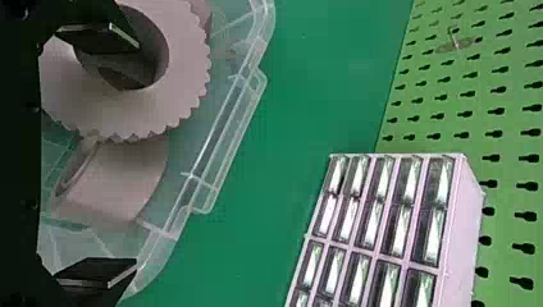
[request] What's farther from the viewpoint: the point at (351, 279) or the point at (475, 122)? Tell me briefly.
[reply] The point at (475, 122) is further.
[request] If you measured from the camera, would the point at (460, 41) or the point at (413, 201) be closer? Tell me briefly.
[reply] It looks like the point at (413, 201) is nearer.
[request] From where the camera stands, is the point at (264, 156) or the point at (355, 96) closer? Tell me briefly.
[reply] The point at (264, 156), it seems.
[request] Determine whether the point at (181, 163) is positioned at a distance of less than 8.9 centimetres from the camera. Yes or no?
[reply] No.
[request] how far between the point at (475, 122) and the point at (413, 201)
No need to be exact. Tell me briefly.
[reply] Roughly 28 centimetres.
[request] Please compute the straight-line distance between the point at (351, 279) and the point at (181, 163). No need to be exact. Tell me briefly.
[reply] Around 31 centimetres, point to point.
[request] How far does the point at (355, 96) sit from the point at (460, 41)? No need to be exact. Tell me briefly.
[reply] Approximately 30 centimetres.
